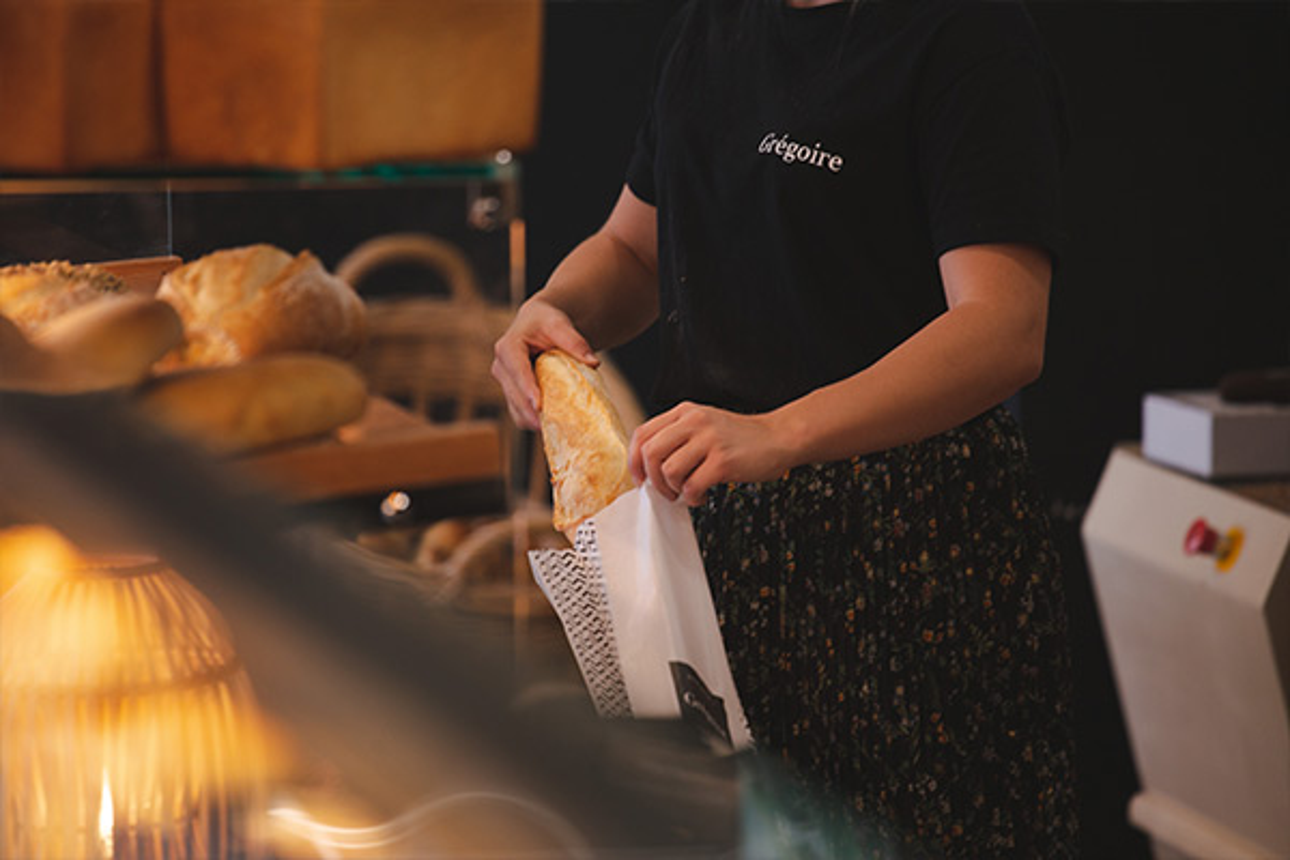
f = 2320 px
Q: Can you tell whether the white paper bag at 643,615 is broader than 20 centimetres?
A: No
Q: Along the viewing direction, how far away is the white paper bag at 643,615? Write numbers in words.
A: Two hundred twenty-six centimetres
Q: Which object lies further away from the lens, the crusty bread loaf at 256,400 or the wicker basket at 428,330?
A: The wicker basket
